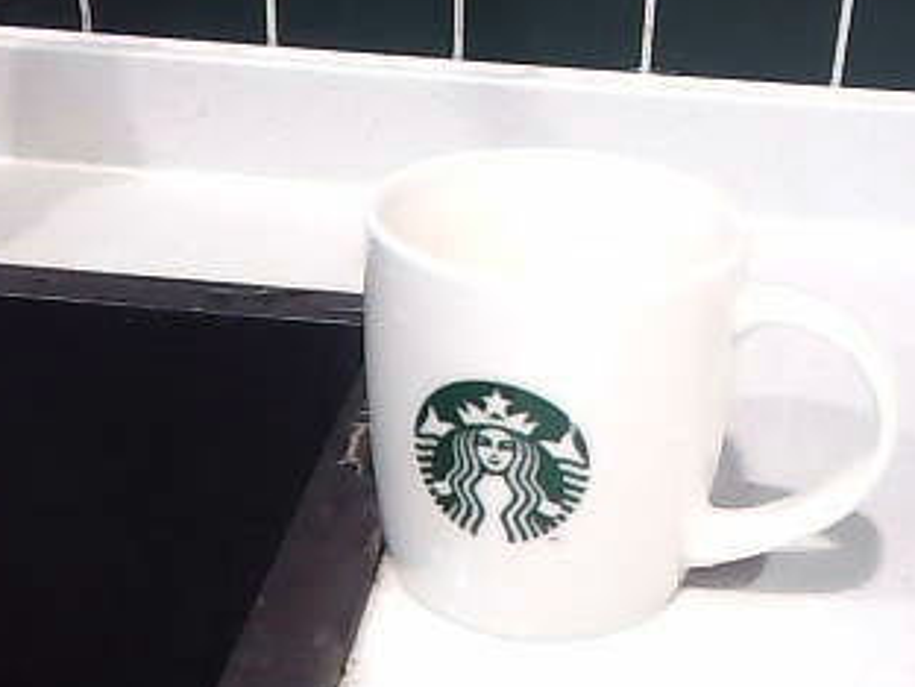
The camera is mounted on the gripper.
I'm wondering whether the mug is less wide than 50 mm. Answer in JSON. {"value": false}
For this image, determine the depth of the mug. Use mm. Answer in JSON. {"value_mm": 263}
